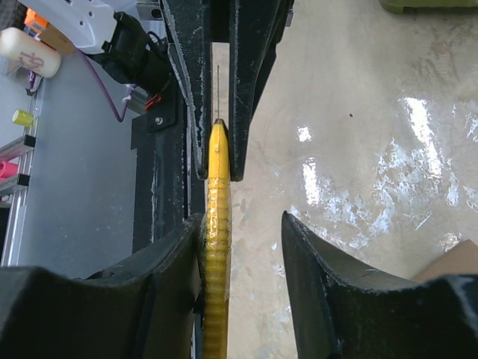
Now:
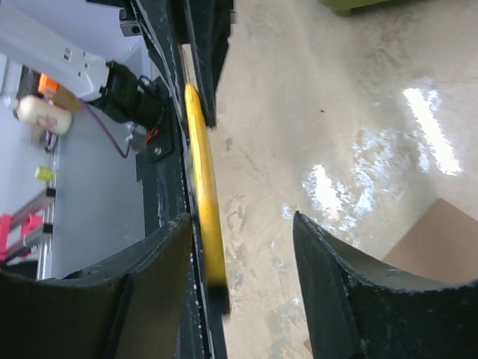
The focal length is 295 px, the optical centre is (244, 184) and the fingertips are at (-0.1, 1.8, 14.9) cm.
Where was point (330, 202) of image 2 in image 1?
[344, 215]
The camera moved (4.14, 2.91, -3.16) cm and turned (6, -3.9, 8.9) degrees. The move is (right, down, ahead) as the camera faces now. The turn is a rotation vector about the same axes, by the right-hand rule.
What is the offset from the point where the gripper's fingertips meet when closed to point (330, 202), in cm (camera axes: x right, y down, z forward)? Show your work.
Match in image 1: (344, 215)
Lens distortion: small
Corrected for the turn = (344, 215) rotated by (-6, 3.9, -8.9) degrees = (375, 230)
Shift in x = 375 - 330 = 45 px
Pixels from centre = 375 - 244 = 131 px
Depth = (focal length × move right - pixels from centre × move ahead) / shift = (295 × 4.14 - 131 × (-3.16)) / 45 = (1221.3 - (-413.96)) / 45 = 1635.26 / 45 = 36.3 cm
Right of the camera = (x - centre x) × depth / focal length = (330 - 244) × 36.3 / 295 = 10.6 cm
Down from the camera = (y - centre y) × depth / focal length = (202 - 184) × 36.3 / 295 = 2.2 cm
Offset = (right, down, depth) - fingertips = (10.6, 2.2, 36.3) - (-0.1, 1.8, 14.9) = (10.7, 0.4, 21.4) cm
Between the fingers? no
